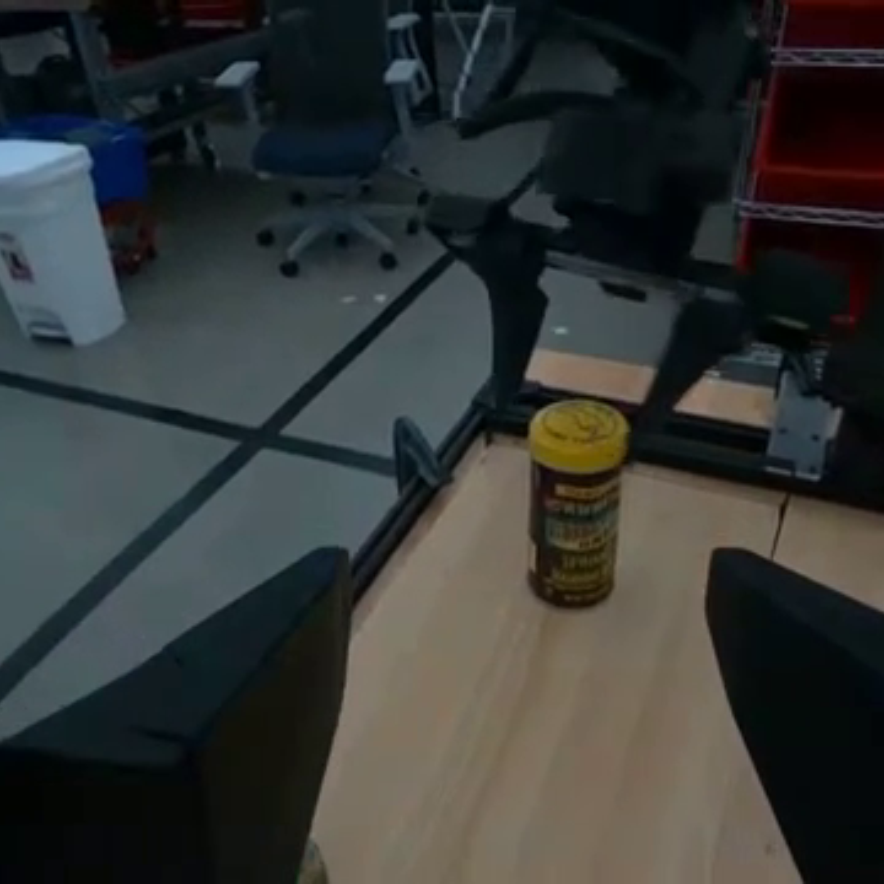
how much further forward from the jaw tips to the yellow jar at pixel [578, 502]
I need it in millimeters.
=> 270 millimeters.
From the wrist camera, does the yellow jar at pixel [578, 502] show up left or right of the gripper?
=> Right.
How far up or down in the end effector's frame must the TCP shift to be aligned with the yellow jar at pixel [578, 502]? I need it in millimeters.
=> Down: 106 millimeters.
